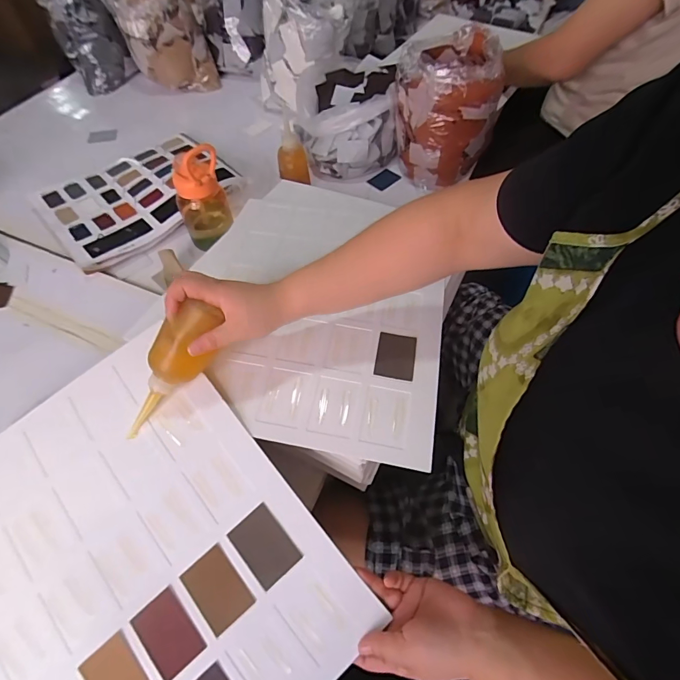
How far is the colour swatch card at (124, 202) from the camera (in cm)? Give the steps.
Edges: (35, 210), (196, 143)
Real size ≈ 37.0 cm
Apparent size = √((196 - 35)² + (210 - 143)²) = 174 px
Focal length ≈ 400 px
Distance from the camera = focal length · real size / apparent size = 400 · 37.0 / 174 = 85.1 cm
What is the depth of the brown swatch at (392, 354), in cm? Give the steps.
Edges: (399, 335), (392, 378)
Real size ≈ 5.6 cm
Apparent size = √((399 - 392)² + (378 - 335)²) = 44 px
Distance from the camera = focal length · real size / apparent size = 400 · 5.6 / 44 = 50.9 cm
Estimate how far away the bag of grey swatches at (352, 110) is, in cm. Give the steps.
Edges: (346, 63), (346, 179)
Real size ≈ 26.1 cm
Apparent size = 179 - 63 = 116 px
Distance from the camera = focal length · real size / apparent size = 400 · 26.1 / 116 = 90.0 cm
